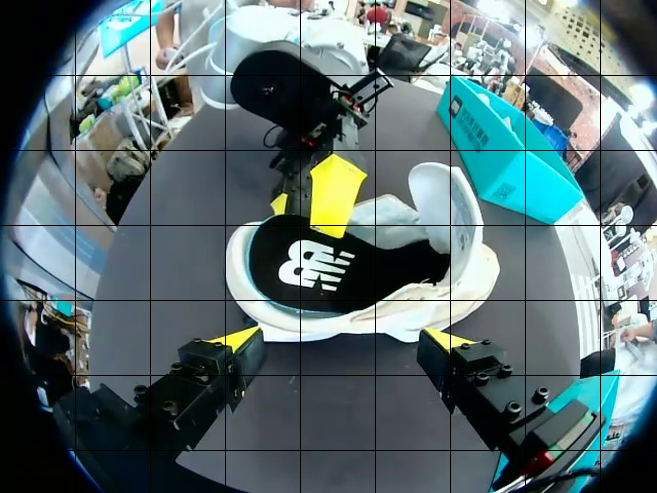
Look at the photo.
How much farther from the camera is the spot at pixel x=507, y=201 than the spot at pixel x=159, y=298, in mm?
138 millimetres

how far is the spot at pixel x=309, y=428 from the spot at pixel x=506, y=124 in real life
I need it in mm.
518 millimetres

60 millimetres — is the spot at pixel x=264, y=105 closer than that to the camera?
no

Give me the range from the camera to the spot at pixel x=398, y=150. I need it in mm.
361 millimetres

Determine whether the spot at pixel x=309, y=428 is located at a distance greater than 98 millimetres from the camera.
yes

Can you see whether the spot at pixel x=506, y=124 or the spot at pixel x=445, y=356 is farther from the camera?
the spot at pixel x=506, y=124

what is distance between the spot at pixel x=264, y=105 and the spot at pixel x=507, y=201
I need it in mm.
437 millimetres

